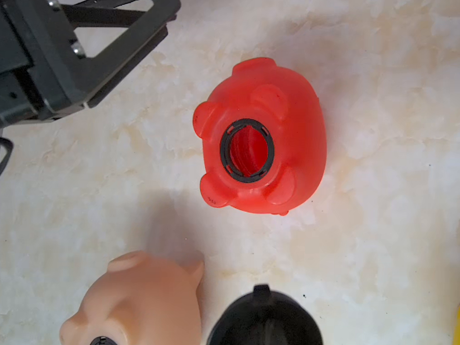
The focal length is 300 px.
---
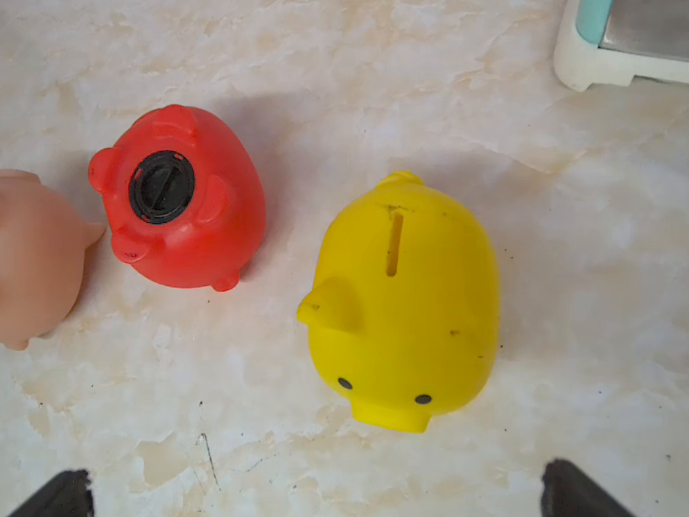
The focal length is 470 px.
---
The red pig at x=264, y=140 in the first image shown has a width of 0.096 m.
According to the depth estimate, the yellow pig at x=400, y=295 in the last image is 0.206 m from the camera.
